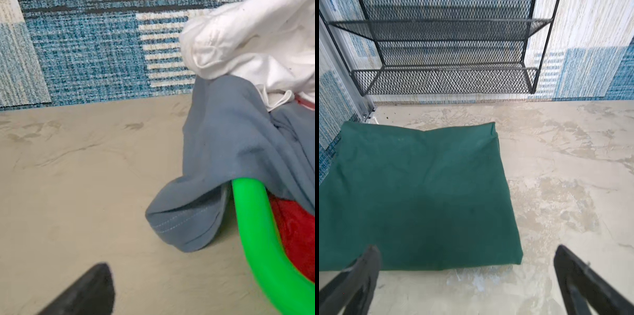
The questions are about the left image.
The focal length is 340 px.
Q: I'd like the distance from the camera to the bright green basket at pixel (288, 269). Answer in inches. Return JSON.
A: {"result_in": 5.9}
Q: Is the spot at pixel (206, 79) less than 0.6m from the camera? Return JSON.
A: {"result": true}
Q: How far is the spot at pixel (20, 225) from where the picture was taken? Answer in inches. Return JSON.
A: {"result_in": 14.5}
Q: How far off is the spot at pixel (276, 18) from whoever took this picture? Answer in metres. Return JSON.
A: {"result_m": 0.257}
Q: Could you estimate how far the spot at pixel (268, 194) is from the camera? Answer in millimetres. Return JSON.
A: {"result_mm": 204}
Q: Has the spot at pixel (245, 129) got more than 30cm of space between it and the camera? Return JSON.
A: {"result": false}
